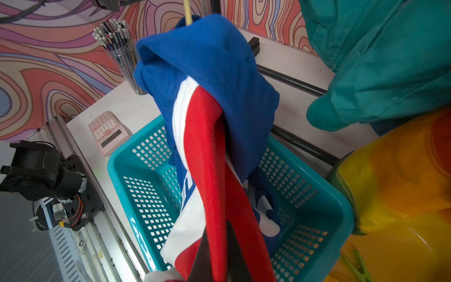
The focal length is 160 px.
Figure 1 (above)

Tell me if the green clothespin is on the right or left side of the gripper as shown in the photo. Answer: right
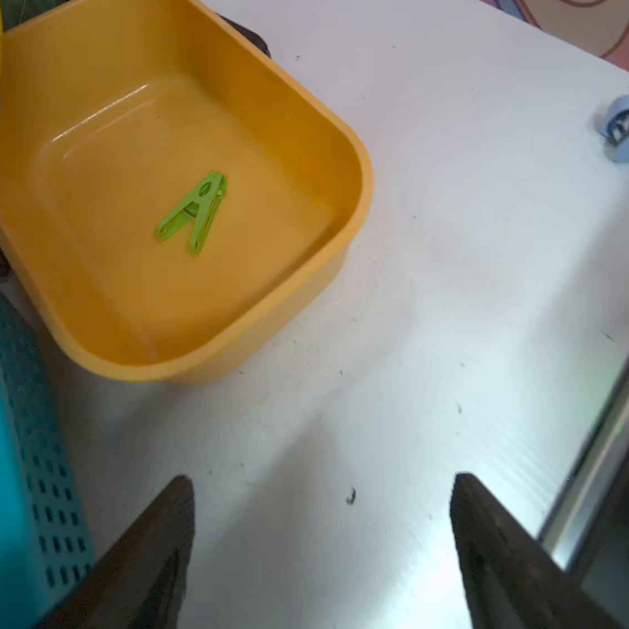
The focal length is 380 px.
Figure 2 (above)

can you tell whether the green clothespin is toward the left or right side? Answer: left
